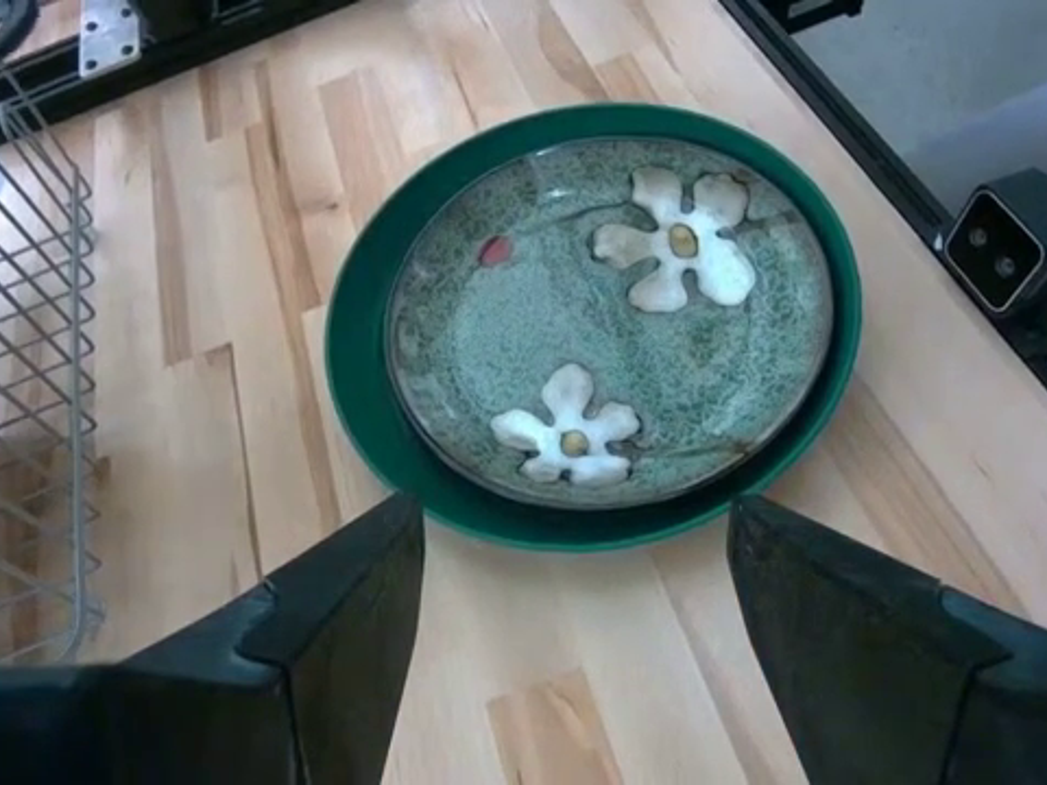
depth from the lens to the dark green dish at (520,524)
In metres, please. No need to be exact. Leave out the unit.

0.30

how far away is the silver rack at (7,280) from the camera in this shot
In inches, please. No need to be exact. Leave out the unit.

18

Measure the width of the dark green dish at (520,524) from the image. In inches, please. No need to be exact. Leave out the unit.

10

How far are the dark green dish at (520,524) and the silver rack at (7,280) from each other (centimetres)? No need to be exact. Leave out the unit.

40

